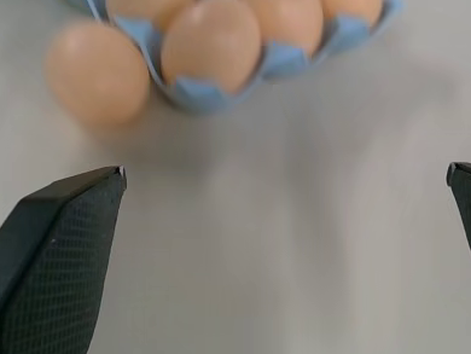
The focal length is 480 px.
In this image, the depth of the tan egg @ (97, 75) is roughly 0.177 m.
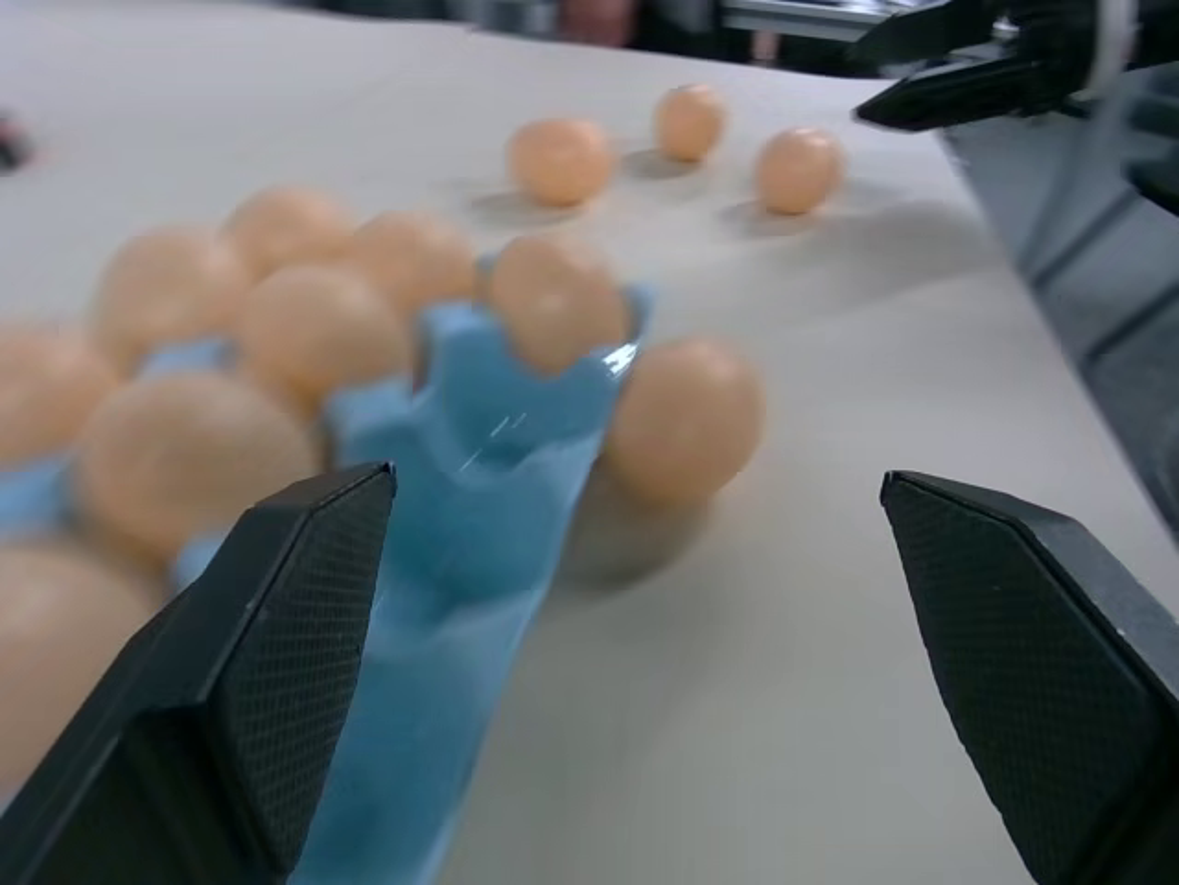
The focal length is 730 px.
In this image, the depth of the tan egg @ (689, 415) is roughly 0.166 m.
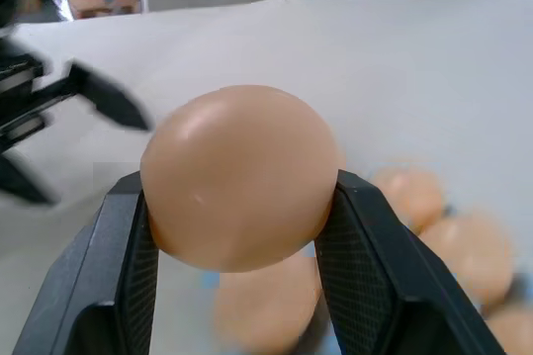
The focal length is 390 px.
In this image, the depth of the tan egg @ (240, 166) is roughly 0.073 m.
